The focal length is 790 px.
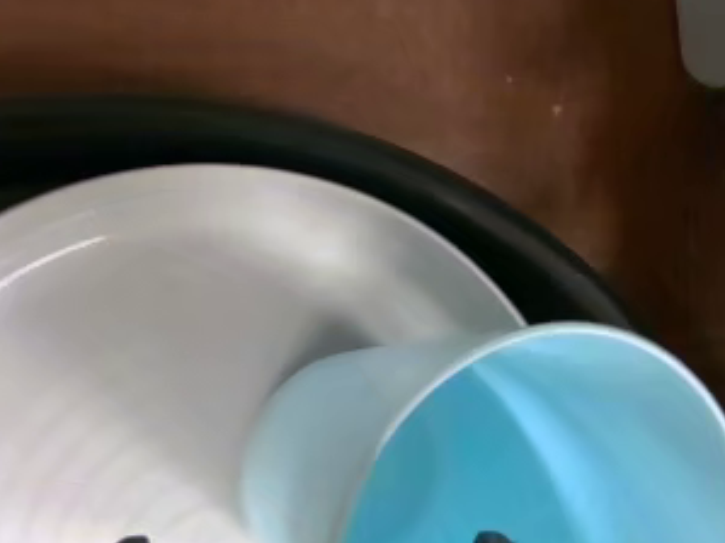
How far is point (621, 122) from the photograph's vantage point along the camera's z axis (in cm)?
24.0

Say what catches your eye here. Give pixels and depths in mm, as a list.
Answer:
- blue cup [563,515]: 156 mm

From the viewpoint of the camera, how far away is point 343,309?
0.20 meters

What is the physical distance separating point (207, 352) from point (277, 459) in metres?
0.04

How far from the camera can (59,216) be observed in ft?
0.53

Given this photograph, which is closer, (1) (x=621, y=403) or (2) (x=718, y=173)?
(1) (x=621, y=403)

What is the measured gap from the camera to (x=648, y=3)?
24.5 centimetres

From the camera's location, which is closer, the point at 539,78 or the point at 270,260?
the point at 270,260

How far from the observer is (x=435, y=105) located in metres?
0.22

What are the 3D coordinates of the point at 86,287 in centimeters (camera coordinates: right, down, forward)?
(-6.2, 0.4, 17.2)

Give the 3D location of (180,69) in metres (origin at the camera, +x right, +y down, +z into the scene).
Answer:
(-0.045, -0.050, 0.193)

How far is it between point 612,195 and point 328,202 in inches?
3.94

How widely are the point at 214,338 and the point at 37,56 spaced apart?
78 millimetres

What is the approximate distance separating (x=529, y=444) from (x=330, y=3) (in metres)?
0.12

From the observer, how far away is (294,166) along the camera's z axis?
0.588ft

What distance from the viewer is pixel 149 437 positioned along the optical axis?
18.0cm

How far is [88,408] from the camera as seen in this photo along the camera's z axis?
175mm

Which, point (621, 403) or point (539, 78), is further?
point (539, 78)
